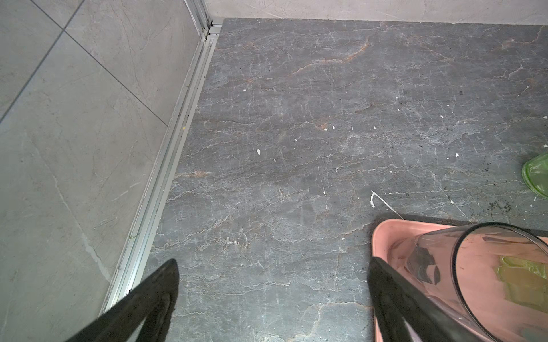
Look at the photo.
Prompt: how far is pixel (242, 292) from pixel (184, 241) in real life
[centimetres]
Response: Somewhere around 11.9 centimetres.

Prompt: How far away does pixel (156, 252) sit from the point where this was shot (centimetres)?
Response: Roughly 31.1 centimetres.

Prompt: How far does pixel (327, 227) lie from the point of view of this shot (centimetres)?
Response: Estimated at 30.0 centimetres.

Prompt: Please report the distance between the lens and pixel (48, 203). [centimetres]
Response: About 24.6 centimetres.

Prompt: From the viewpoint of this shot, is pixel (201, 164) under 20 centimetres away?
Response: no

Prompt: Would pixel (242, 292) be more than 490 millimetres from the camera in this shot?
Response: no

